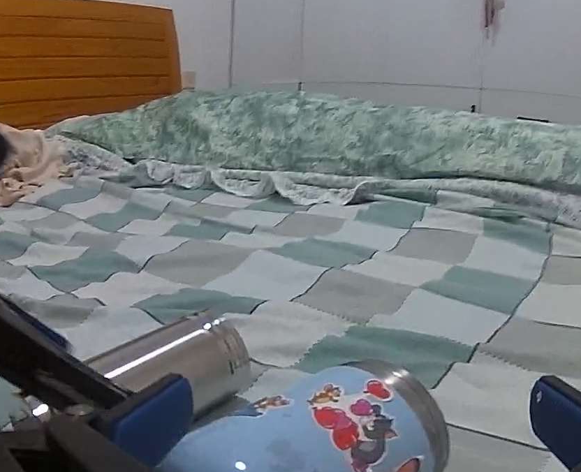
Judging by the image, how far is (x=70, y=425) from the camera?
0.085 m

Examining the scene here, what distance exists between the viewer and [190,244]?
66.9 centimetres

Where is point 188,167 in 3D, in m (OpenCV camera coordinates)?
(-0.225, -0.149, 1.114)

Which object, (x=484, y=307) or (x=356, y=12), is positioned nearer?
(x=484, y=307)

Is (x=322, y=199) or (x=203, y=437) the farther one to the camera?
(x=322, y=199)

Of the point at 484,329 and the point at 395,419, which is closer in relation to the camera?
the point at 395,419

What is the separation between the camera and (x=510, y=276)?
1.772 feet

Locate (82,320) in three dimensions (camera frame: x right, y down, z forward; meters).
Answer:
(-0.195, 0.075, 0.450)

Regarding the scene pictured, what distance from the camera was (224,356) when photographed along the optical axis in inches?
12.77

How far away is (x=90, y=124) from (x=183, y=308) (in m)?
1.082

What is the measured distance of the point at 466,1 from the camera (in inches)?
72.49

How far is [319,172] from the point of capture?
3.234 ft

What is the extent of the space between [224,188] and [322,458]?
826 millimetres

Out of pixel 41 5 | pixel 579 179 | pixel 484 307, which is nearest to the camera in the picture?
pixel 484 307

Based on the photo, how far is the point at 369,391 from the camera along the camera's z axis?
213 mm

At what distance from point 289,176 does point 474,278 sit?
0.512m

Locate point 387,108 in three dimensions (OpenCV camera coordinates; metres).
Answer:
(0.206, -0.279, 1.097)

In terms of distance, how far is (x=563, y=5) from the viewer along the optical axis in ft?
5.351

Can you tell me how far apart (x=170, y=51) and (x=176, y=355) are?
208.6cm

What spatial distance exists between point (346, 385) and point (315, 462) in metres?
0.048

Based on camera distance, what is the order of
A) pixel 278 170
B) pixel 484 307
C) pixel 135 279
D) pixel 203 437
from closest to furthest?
pixel 203 437, pixel 484 307, pixel 135 279, pixel 278 170

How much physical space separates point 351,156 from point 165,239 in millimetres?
427

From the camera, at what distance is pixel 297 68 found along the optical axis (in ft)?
7.745
